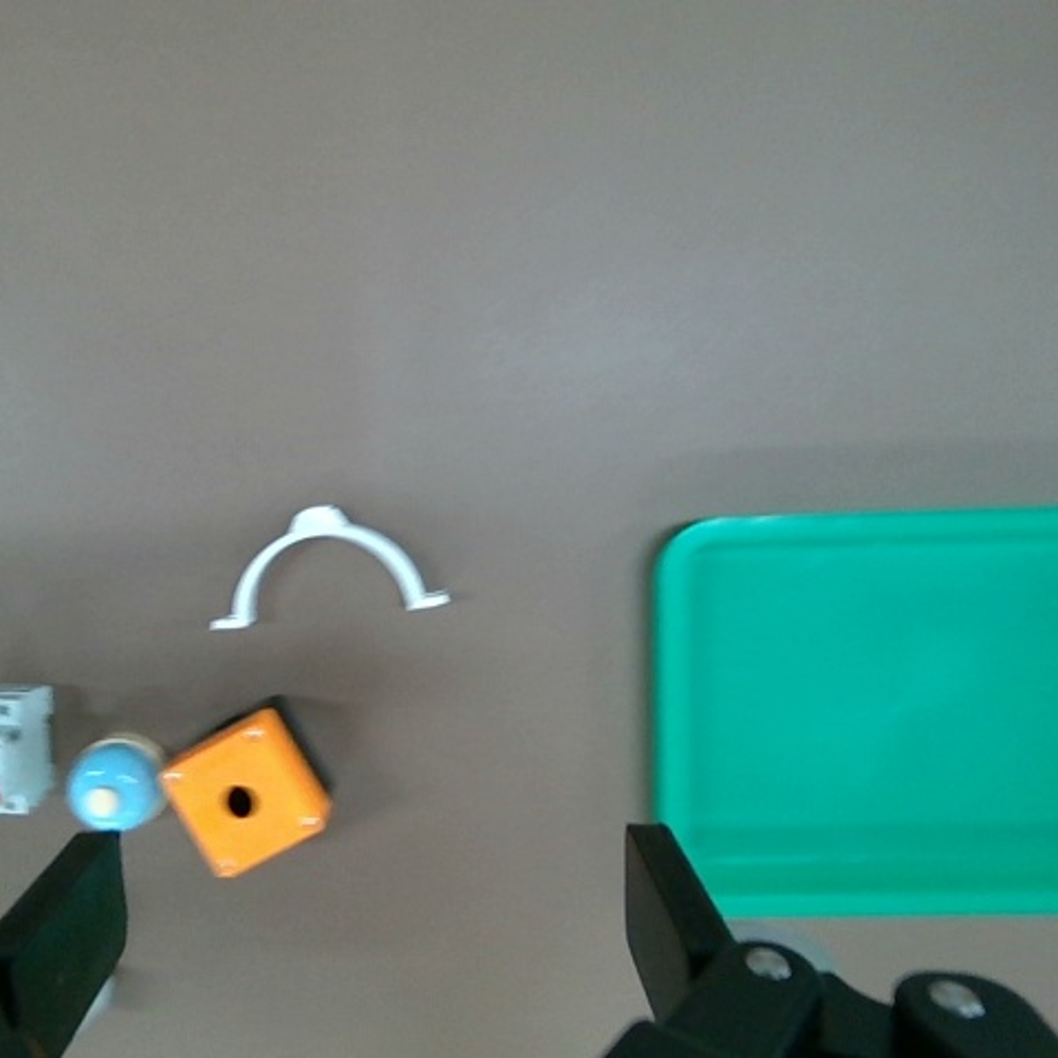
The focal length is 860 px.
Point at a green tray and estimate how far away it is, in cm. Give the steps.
Pixel: (893, 693)
Opposite edges: (890, 514), (895, 913)
Size in the image = √((895 - 890)² + (913 - 514)²) = 399 px
Real size ≈ 26.4 cm
Distance from the camera = focal length · real size / size in the image = 860 · 26.4 / 399 = 56.9 cm
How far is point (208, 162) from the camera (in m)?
0.541
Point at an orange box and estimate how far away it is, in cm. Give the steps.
Pixel: (245, 792)
Opposite edges: (189, 830), (308, 758)
Size in the image = √((308 - 189)² + (830 - 758)²) = 139 px
Real size ≈ 8.4 cm
Distance from the camera = focal length · real size / size in the image = 860 · 8.4 / 139 = 52.0 cm
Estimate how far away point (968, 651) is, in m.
0.555
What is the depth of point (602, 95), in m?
0.526
